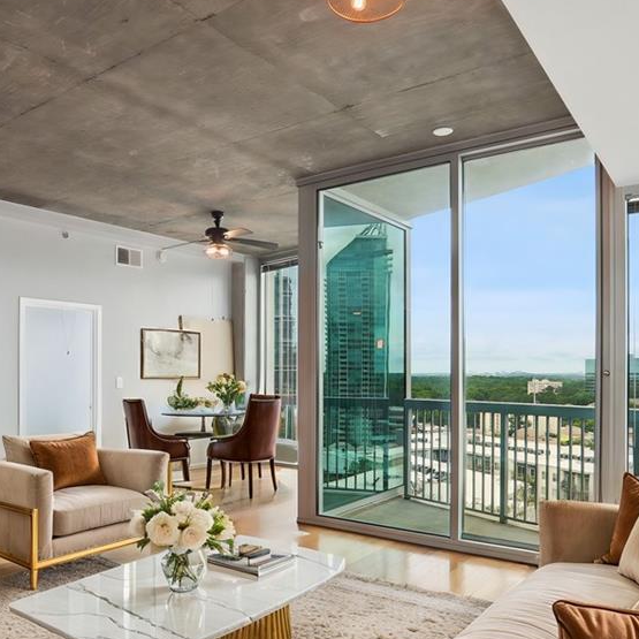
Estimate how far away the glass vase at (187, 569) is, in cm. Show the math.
Opposite edges: (160, 564), (208, 564)
Physical size ≈ 19.0 cm
Size in pixels = 208 - 160 = 48 px
Focal length ≈ 620 px
Depth = focal length * physical size / size in pixels = 620 * 19.0 / 48 = 245.4 cm
